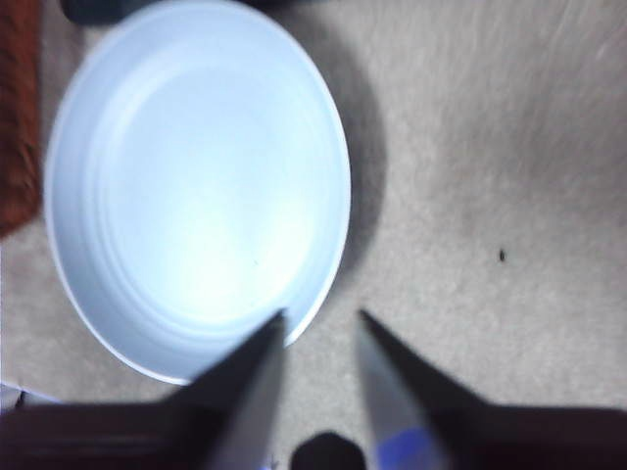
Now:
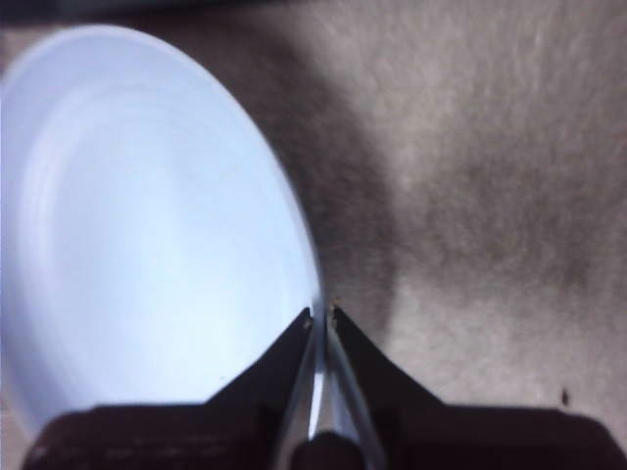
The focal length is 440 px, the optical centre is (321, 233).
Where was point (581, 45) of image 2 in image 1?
[503, 13]
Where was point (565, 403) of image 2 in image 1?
[502, 260]
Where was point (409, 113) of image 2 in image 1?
[393, 64]
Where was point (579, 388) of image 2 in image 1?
[511, 247]
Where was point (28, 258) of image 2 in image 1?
[93, 194]
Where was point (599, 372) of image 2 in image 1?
[523, 233]
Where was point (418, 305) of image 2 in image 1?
[399, 202]
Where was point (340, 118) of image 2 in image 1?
[344, 72]
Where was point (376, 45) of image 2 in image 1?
[370, 20]
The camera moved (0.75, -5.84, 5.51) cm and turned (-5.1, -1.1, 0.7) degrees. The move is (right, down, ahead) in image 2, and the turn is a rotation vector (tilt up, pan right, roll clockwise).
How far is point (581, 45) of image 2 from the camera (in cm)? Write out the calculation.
Match in image 1: (503, 13)
Lens distortion: small
Corrected for the turn = (503, 13) rotated by (5.1, 1.1, -0.7) degrees = (520, -43)
Shift in y = -43 - 45 = -88 px
Pixels from centre = -43 - 233 = -276 px
Depth = (focal length × move down - pixels from centre × move ahead) / shift = (440 × (-5.84) - (-276) × 5.51) / (-88) = (-2569.6 - (-1520.76)) / (-88) = -1048.84 / (-88) = 11.9 cm
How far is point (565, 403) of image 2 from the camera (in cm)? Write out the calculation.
Match in image 1: (502, 260)
Lens distortion: small
Corrected for the turn = (502, 260) rotated by (5.1, 1.1, -0.7) degrees = (512, 219)
Shift in y = 219 - 403 = -184 px
Pixels from centre = 219 - 233 = -14 px
Depth = (focal length × move down - pixels from centre × move ahead) / shift = (440 × (-5.84) - (-14) × 5.51) / (-184) = (-2569.6 - (-77.14)) / (-184) = -2492.46 / (-184) = 13.5 cm
